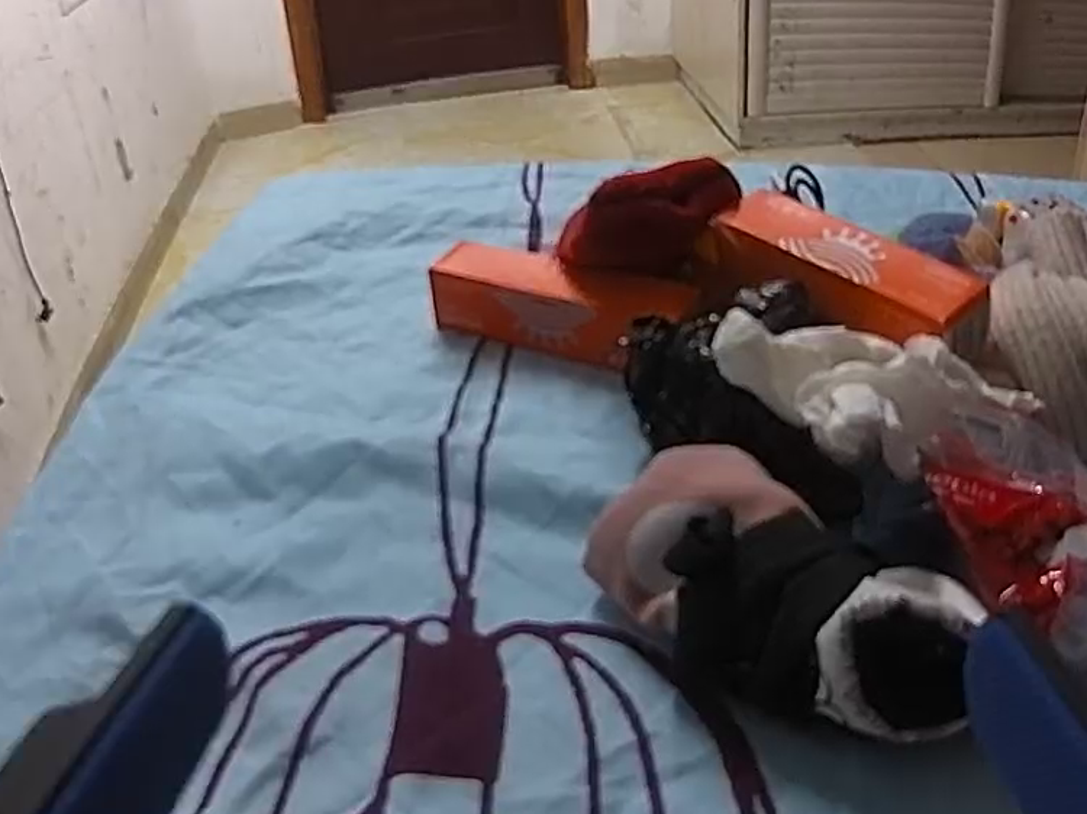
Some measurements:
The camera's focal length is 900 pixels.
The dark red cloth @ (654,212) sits 27 cm from the camera.
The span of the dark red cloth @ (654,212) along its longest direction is 6 cm.
